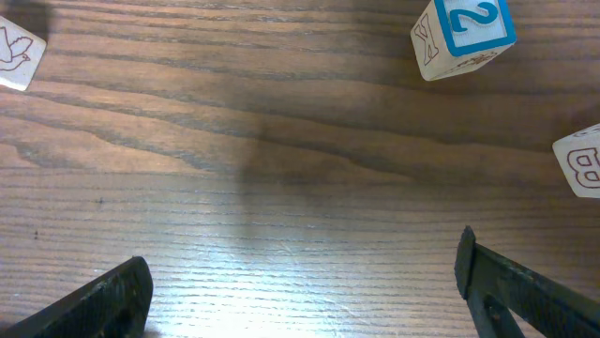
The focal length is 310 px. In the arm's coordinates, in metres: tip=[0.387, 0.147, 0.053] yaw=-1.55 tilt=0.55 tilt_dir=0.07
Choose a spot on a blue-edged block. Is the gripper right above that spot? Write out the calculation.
Blue-edged block: at (465, 34)
Spot straight below the gripper: (300, 251)
Error right in the picture: about 0.071 m
Error up in the picture: about 0.097 m
Picture right, in the arm's axes = (cos(yaw), sin(yaw)) = (cos(-1.55), sin(-1.55)) = (0.021, -1.000)
Picture up, in the arm's axes = (-sin(yaw), cos(yaw)) = (1.000, 0.021)
Move = error right * picture right + error up * picture up = 0.071 * (0.021, -1.000) + 0.097 * (1.000, 0.021) = (0.098, -0.069) m
New position = tip + move = (0.387, 0.147) + (0.098, -0.069) = (0.485, 0.078) m
Length of the move = sqrt(0.098^2 + (-0.069)^2) = 0.120 m
Lined up (within 0.02 m)? 0.120 >= 0.02, so no
